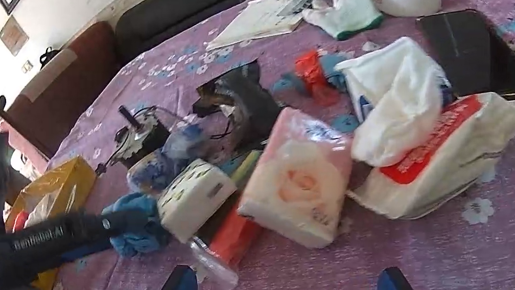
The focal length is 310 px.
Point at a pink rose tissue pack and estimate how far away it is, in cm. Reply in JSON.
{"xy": [295, 191], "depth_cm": 17.6}
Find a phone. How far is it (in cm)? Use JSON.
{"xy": [476, 61], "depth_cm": 22.0}
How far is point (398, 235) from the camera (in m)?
0.171
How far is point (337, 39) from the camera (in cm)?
32.6
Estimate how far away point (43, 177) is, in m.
0.408
